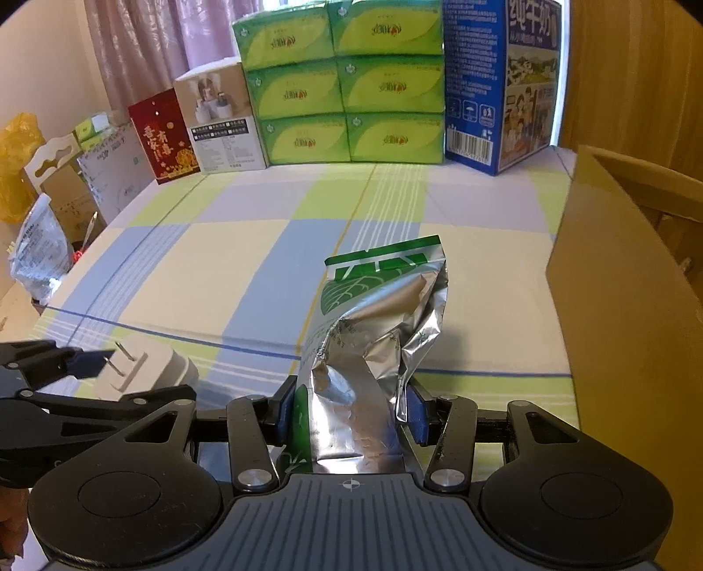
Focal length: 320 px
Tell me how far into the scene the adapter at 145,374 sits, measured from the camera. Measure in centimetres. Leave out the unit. 16.9
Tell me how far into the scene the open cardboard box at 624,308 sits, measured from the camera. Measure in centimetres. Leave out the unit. 13.1
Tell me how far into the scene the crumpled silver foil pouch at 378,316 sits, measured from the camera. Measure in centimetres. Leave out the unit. 13.3
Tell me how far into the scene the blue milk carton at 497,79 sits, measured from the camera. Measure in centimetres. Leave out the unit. 29.5
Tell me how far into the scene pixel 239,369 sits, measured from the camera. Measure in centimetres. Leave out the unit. 24.1
